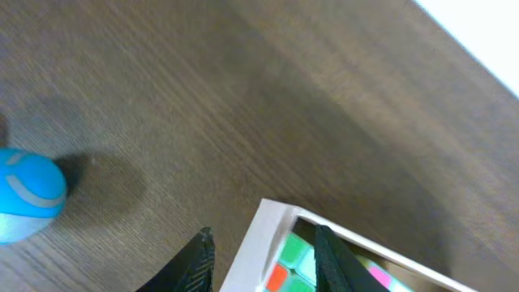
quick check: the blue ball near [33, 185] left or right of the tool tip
Left

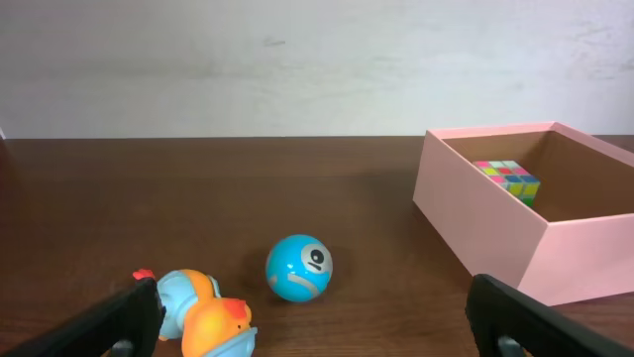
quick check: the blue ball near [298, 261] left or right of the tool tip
Left

